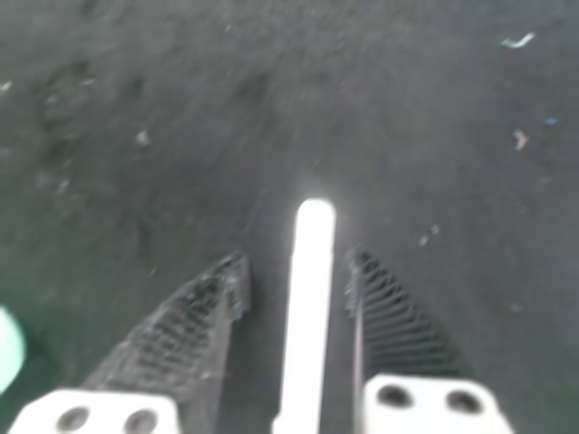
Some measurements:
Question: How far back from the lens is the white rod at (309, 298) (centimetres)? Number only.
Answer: 13.4

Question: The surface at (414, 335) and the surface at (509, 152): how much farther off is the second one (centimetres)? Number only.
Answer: 3.9

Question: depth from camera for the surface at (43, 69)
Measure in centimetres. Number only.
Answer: 11.7

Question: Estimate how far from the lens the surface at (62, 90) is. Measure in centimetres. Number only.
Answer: 11.8

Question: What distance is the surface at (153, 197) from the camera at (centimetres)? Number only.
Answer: 12.5

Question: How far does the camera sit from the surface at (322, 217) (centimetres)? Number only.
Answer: 13.1

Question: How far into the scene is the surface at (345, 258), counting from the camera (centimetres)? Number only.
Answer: 13.2

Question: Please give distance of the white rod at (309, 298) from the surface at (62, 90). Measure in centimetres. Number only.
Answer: 9.7

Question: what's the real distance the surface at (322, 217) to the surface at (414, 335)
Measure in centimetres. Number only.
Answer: 4.9

